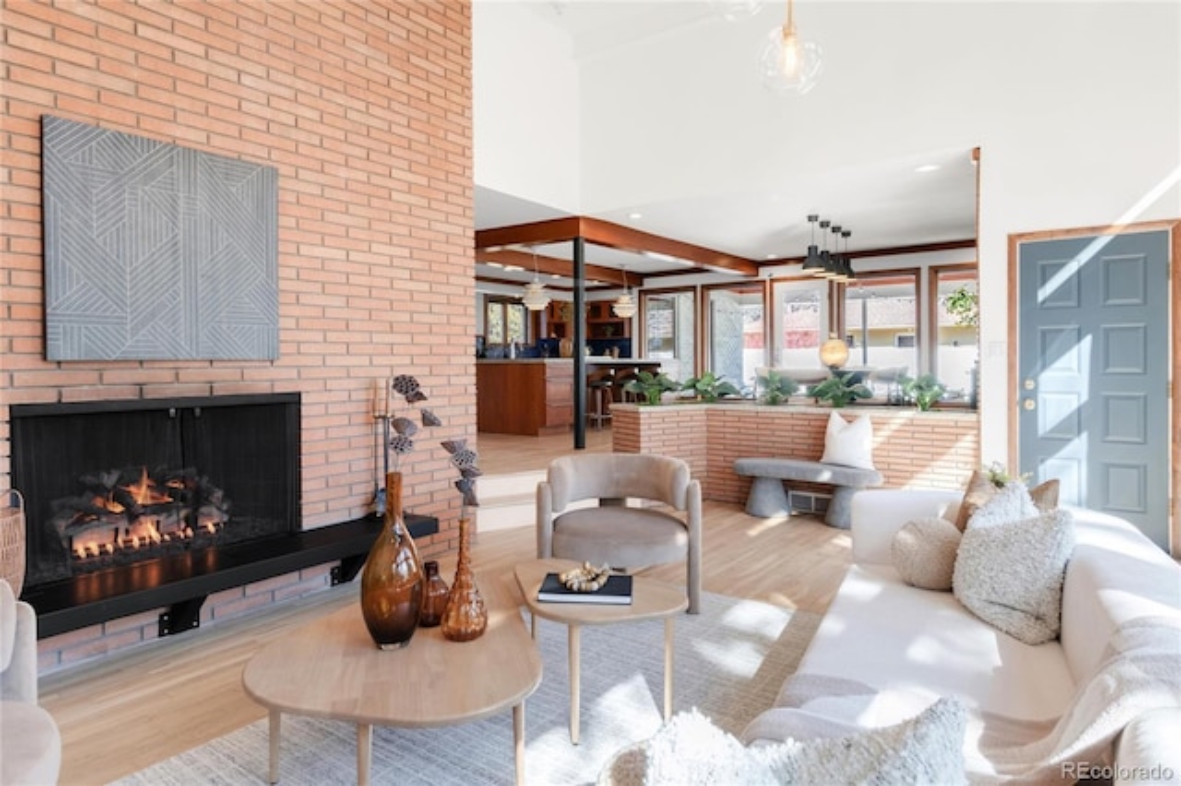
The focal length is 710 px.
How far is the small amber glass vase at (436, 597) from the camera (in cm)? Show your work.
Opposite edges: (436, 560), (431, 627)
Physical span ≈ 21.1 cm
Span in the image = sqrt((436 - 431)^2 + (627 - 560)^2) = 67 px
Depth = focal length * physical span / span in the image = 710 * 21.1 / 67 = 223.6 cm
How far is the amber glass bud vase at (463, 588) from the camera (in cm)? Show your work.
Opposite edges: (469, 519), (448, 640)
Physical span ≈ 36.2 cm
Span in the image = sqrt((469 - 448)^2 + (640 - 519)^2) = 123 px
Depth = focal length * physical span / span in the image = 710 * 36.2 / 123 = 209.0 cm
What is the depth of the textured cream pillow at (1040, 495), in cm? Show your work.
Opposite edges: (956, 510), (1059, 484)
Physical span ≈ 39.1 cm
Span in the image = sqrt((1059 - 956)^2 + (510 - 484)^2) = 106 px
Depth = focal length * physical span / span in the image = 710 * 39.1 / 106 = 261.9 cm
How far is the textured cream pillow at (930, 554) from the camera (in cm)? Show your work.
Opposite edges: (925, 518), (925, 590)
Physical span ≈ 25.7 cm
Span in the image = 590 - 518 = 72 px
Depth = focal length * physical span / span in the image = 710 * 25.7 / 72 = 253.4 cm
